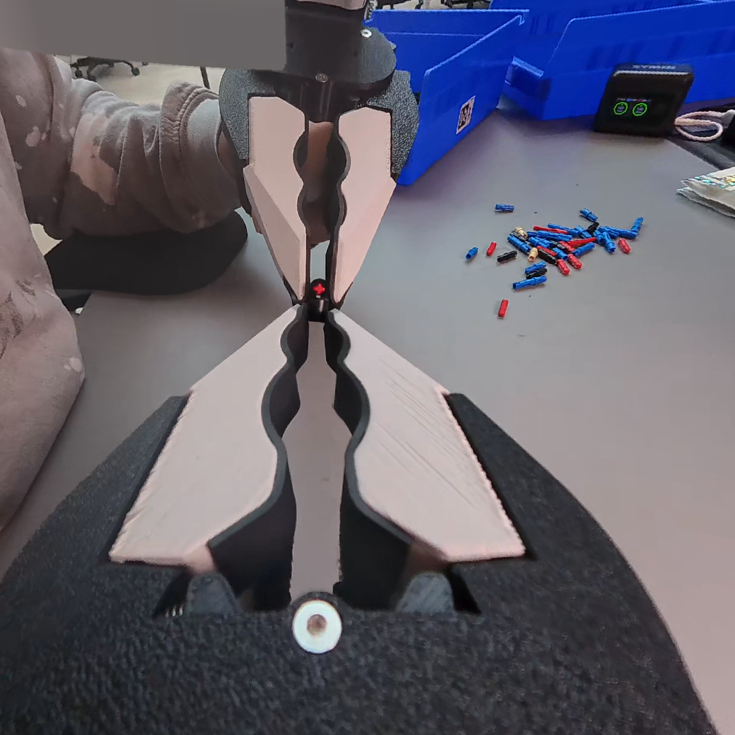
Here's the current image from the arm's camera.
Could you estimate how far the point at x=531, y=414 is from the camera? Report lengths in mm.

247 mm

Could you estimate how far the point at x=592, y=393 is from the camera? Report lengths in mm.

256 mm

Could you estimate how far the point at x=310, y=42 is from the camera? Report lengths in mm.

195 mm

